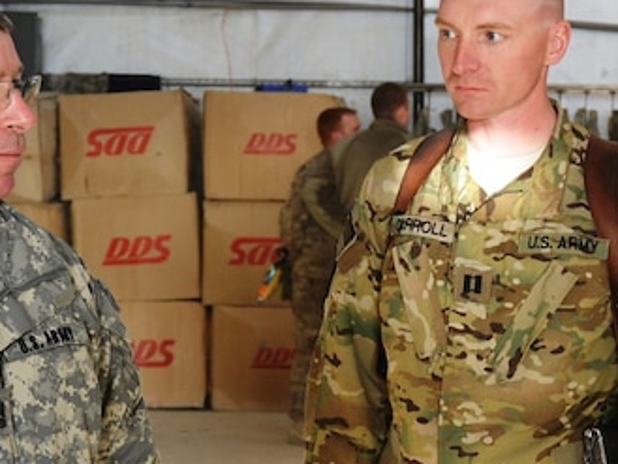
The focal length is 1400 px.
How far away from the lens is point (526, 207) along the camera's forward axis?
2254 mm

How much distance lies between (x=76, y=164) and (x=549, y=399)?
682 cm

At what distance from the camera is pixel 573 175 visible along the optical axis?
227 cm

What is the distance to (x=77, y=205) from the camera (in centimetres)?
874

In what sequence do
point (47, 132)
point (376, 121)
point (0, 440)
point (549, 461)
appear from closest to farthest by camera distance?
point (0, 440) < point (549, 461) < point (376, 121) < point (47, 132)

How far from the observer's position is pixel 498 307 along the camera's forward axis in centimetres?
221

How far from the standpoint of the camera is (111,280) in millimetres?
8669

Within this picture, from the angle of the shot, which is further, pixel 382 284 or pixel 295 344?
pixel 295 344

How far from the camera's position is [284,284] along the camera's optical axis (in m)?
7.88

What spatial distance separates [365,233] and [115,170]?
6.40 meters

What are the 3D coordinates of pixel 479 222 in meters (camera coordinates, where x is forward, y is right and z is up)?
(2.27, 0.28, 0.02)

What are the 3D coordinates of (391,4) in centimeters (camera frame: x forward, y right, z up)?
(891, 53, 145)

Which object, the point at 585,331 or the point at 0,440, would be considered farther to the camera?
the point at 585,331

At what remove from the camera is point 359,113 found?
8.88 metres

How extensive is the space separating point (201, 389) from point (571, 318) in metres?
6.67

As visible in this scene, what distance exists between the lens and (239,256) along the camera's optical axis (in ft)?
28.3

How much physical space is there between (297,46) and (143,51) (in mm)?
980

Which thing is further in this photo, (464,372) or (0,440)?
(464,372)

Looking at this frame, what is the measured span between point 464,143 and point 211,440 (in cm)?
559

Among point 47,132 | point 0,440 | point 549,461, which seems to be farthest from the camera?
point 47,132

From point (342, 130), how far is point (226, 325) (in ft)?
5.47

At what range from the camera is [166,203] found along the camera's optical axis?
28.4 ft

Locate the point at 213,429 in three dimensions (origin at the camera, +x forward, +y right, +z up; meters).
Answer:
(8.09, -0.55, -1.14)
